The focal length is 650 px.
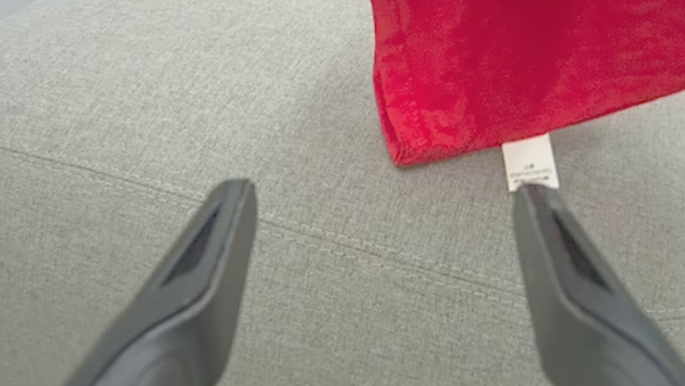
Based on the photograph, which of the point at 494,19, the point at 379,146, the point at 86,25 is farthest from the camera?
the point at 86,25

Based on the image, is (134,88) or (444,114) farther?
(134,88)

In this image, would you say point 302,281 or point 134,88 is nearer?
point 302,281

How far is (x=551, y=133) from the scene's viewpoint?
35.5cm

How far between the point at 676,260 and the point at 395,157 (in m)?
0.144

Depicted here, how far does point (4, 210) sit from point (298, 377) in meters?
0.188

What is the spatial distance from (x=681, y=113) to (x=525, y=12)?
170 mm

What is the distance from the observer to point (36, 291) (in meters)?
0.369

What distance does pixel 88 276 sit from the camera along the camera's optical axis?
1.158 ft

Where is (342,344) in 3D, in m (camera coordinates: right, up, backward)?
(0.000, -0.073, -0.316)

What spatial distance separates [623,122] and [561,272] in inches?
12.40

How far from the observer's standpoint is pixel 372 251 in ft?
1.028

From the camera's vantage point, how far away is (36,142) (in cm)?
36.5

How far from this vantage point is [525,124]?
0.327 m

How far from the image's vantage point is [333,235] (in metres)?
0.319

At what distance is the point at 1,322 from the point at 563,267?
392 mm

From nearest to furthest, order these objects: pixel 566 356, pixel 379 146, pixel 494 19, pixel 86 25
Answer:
pixel 566 356
pixel 494 19
pixel 379 146
pixel 86 25

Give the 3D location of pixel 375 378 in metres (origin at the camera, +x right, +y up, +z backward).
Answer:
(0.016, -0.089, -0.315)

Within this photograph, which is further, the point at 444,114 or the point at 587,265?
the point at 444,114

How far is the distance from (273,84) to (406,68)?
0.094 meters

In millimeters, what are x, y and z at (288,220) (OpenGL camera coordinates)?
(-27, -14, -325)

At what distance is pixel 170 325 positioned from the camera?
0.080 m

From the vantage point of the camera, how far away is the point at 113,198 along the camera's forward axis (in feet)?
1.135
